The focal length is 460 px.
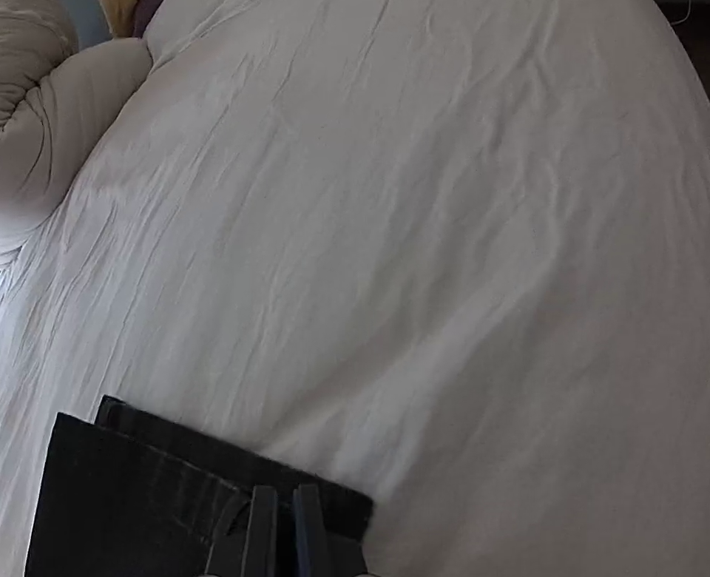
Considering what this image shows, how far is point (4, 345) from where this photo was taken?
59.2 cm

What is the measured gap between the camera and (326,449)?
155mm

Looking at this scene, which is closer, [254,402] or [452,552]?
[452,552]

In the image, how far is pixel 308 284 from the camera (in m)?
0.21

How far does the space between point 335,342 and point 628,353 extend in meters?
0.11

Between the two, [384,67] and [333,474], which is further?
[384,67]

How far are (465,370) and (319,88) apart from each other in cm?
24.7

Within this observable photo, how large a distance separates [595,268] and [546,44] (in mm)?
145

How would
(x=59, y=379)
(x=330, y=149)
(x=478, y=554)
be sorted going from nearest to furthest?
(x=478, y=554) → (x=330, y=149) → (x=59, y=379)

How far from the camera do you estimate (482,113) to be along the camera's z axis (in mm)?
202

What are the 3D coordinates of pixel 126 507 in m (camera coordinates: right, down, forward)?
(-0.113, 0.107, 0.187)

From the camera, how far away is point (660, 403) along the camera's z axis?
103mm

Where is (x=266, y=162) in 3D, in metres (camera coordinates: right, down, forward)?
(-0.056, -0.085, 0.293)

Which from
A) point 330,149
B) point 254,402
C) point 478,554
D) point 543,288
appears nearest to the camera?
point 478,554

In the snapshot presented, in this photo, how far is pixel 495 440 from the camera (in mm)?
124

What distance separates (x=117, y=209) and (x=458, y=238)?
1.428 feet

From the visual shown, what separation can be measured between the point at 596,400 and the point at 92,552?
9.35 inches

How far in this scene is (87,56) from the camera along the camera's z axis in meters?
0.82

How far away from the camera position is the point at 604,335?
0.12m

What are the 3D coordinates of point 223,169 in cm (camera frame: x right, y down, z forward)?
(-9.5, -9.3, 32.9)

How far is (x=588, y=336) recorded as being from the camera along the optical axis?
0.12m

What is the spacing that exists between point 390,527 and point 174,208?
0.31 meters
